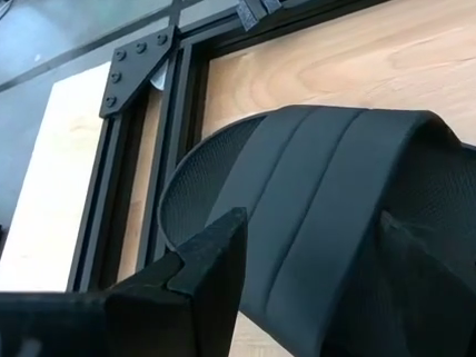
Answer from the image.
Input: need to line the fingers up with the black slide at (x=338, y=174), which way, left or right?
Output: Easy: right.
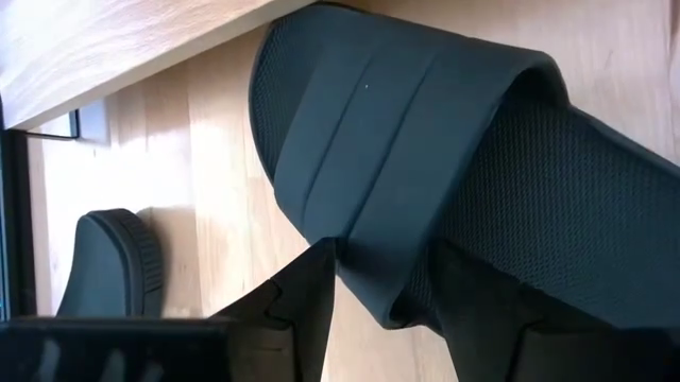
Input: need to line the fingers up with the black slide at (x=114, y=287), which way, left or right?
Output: Easy: left.
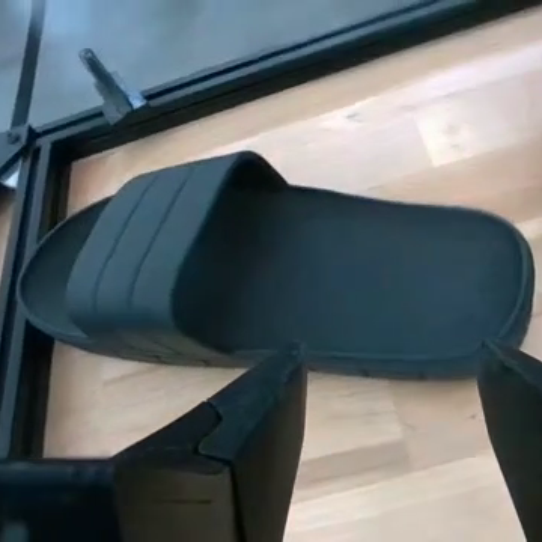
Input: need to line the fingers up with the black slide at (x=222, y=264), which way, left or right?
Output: Easy: left.
